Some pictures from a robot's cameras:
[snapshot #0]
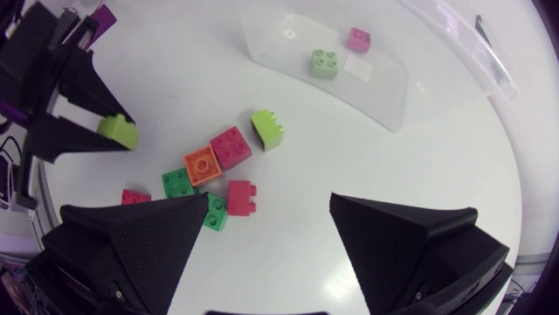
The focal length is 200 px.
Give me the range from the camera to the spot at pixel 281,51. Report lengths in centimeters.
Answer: roughly 25.2cm
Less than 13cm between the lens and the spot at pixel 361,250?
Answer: yes
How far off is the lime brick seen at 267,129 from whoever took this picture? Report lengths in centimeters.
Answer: roughly 18.7cm
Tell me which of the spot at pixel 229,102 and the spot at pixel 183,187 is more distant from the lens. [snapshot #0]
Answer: the spot at pixel 229,102
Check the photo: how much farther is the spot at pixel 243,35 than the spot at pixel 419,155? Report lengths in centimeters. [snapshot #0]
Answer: roughly 4.4cm
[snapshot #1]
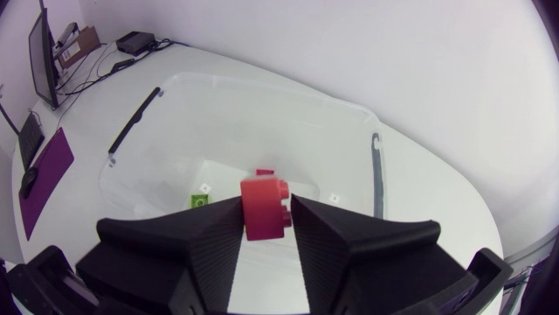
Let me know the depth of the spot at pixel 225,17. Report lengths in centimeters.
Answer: roughly 47.2cm
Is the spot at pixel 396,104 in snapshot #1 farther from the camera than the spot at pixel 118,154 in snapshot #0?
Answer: yes
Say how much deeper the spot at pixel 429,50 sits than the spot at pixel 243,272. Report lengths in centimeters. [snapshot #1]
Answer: roughly 4.5cm
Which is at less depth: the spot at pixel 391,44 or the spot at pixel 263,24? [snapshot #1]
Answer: the spot at pixel 391,44
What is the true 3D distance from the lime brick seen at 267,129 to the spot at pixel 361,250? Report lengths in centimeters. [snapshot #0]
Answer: roughly 14.0cm
